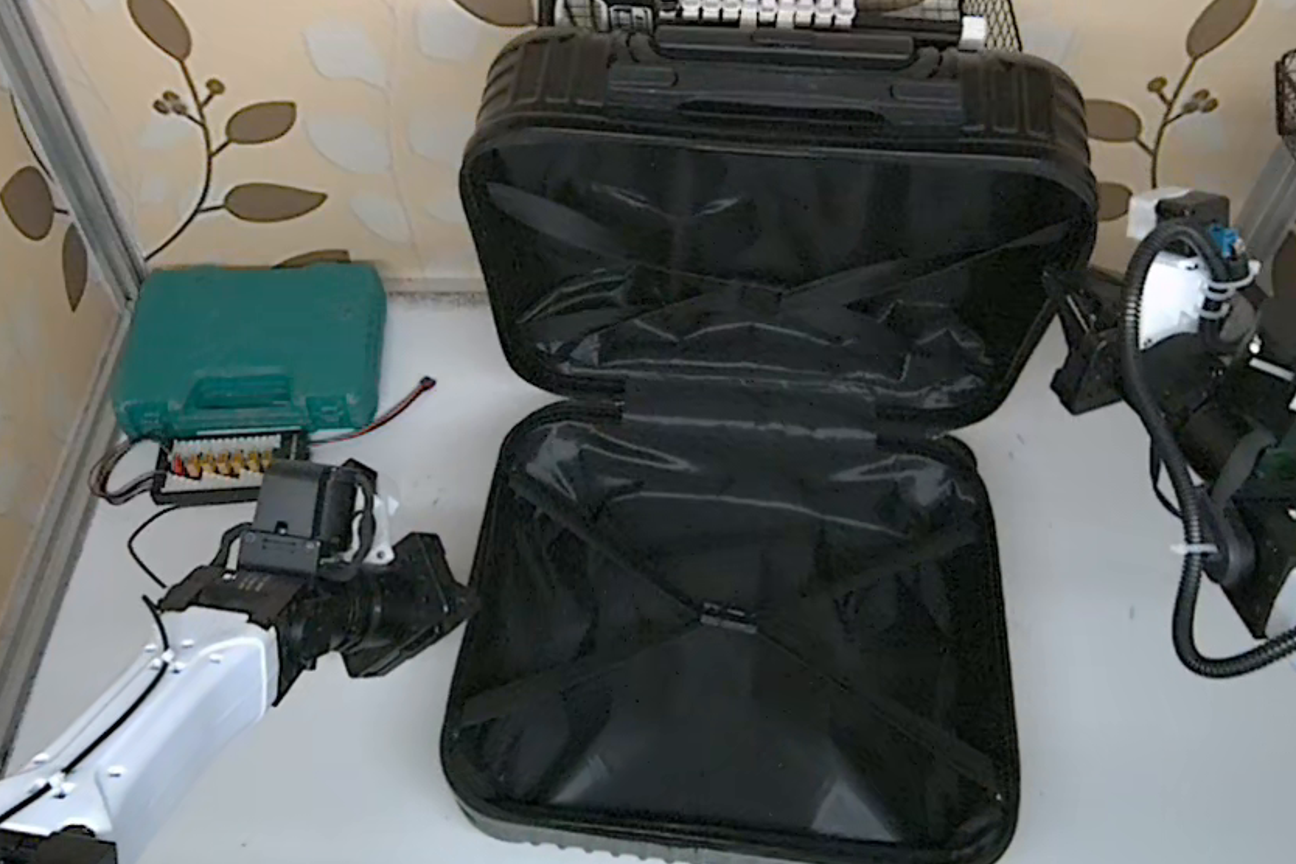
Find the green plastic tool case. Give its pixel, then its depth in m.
(207, 350), 1.133 m
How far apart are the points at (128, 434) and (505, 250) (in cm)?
48.6
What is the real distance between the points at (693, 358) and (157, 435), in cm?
51.4
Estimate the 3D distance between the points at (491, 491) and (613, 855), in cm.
29.8
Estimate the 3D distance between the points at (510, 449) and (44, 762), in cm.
53.6
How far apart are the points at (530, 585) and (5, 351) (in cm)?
53.3
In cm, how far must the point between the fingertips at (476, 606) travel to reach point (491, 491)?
10.8
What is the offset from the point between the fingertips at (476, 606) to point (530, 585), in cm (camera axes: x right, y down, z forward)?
3.4, 0.2, 11.6
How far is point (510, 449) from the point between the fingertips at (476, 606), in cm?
16.1
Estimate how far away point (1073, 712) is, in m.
0.944
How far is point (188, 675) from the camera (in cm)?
56.3
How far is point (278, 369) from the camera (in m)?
1.103
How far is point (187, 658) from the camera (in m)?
0.574
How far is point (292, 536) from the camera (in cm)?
69.6
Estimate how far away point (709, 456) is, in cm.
102.1
